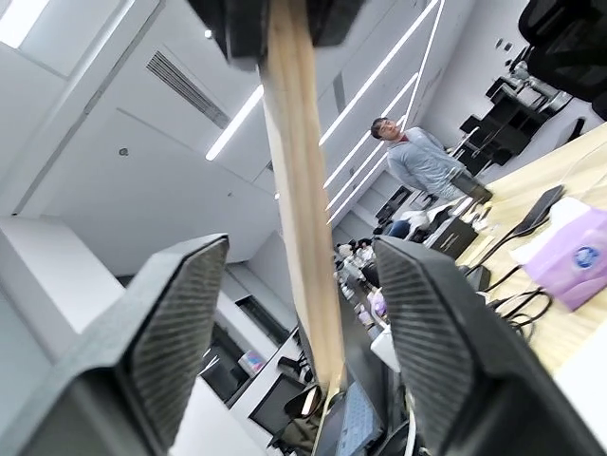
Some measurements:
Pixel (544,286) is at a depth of 39.2 cm.
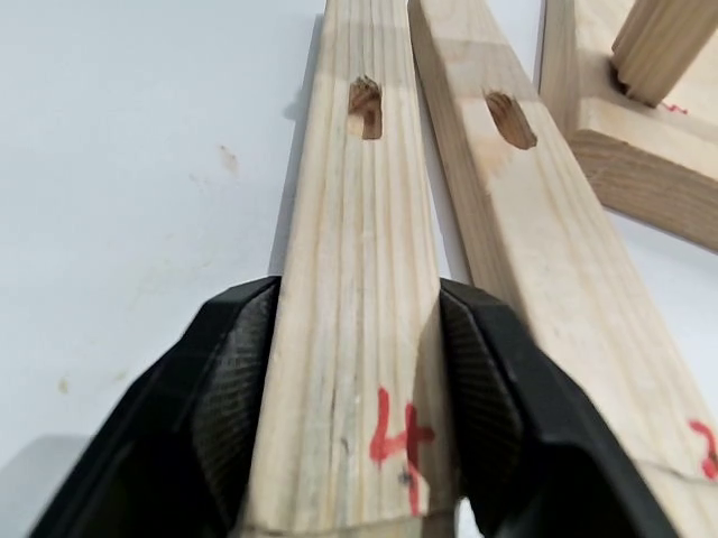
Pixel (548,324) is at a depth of 8.4 cm.
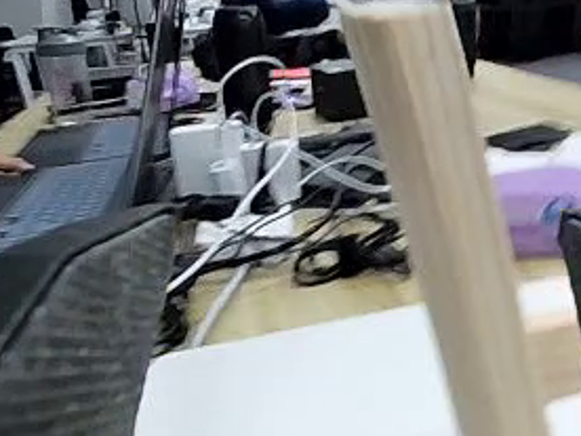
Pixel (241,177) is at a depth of 67.3 cm.
